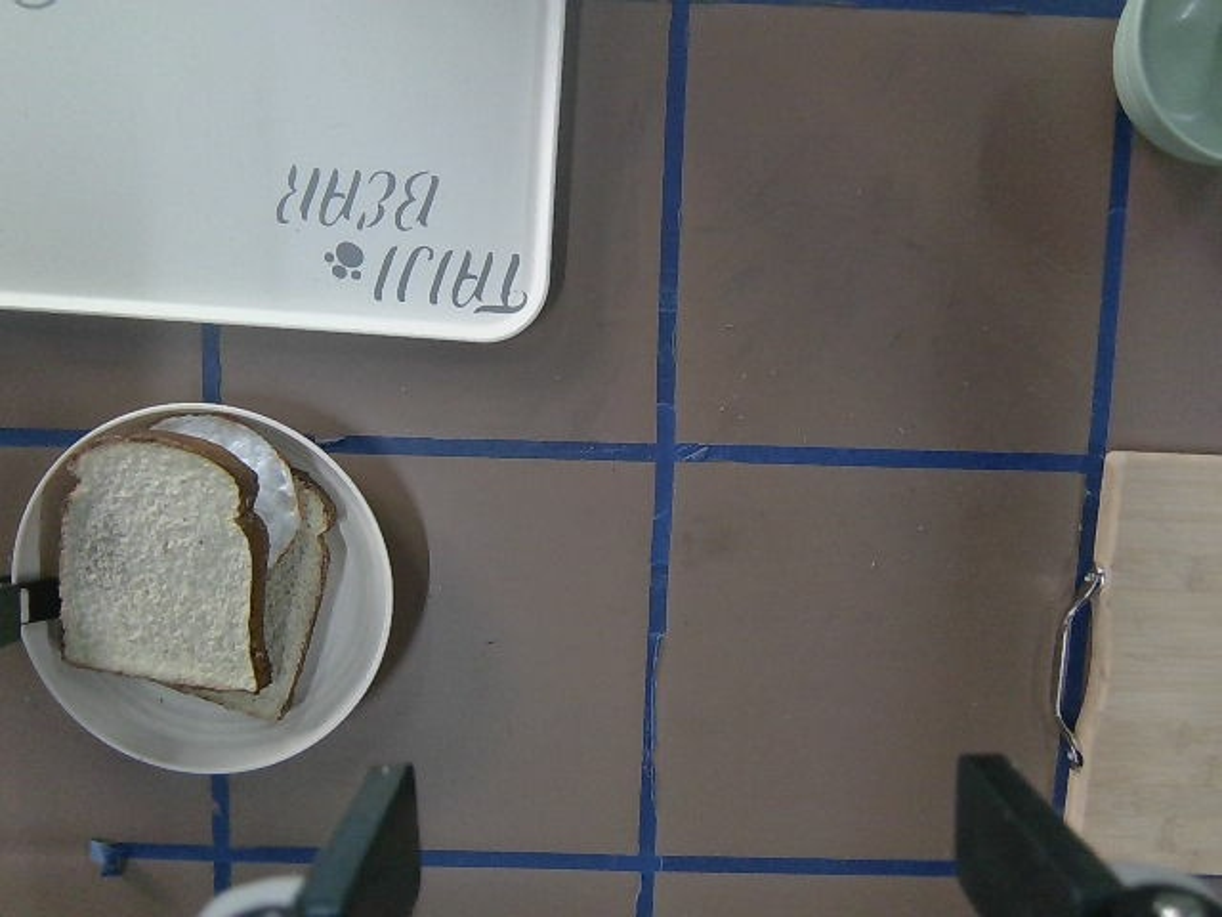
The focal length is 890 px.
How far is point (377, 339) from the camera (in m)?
0.476
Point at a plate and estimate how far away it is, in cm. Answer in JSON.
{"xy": [172, 730], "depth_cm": 48.7}
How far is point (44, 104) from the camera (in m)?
0.458
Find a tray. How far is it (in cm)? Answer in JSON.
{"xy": [281, 163], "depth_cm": 46.3}
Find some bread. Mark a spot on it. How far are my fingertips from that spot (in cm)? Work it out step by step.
Where the fingertips would meet: pixel (680, 778), depth ≈ 16.0 cm
Bread: pixel (163, 539), depth ≈ 44.3 cm
Ahead = object depth - fingertip depth = 44.3 - 16.0 = 28.3 cm
Right of the fingertips ≈ -23.7 cm
Down from the fingertips ≈ -1.7 cm
Straight-line distance = sqrt(ahead^2 + right^2 + down^2) = sqrt(28.3^2 + (-23.7)^2 + (-1.7)^2) = 37.0 cm
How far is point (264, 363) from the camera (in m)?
0.478
